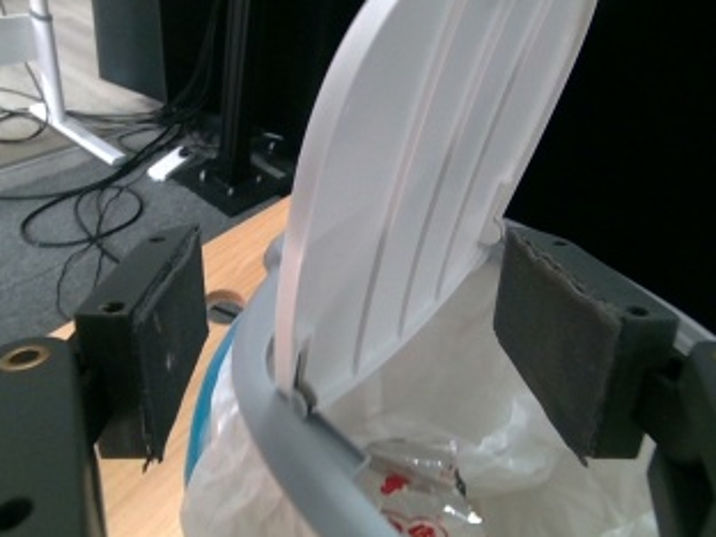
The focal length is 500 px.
Input: Is the spot at (x=345, y=483) farther from the camera than the spot at (x=262, y=184)?
Output: No.
Input: Depth estimate for the spot at (x=203, y=157), please.
Output: 182.2 centimetres.
Input: In terms of distance to the camera, which is greater: the spot at (x=425, y=86) or the spot at (x=159, y=205)?
Output: The spot at (x=159, y=205).
Input: Of the two, the spot at (x=260, y=260) and the spot at (x=19, y=327), which is closest to the camera?
Output: The spot at (x=260, y=260).
Input: Please give distance of the spot at (x=159, y=205) from the spot at (x=345, y=483).
Output: 161.2 centimetres.
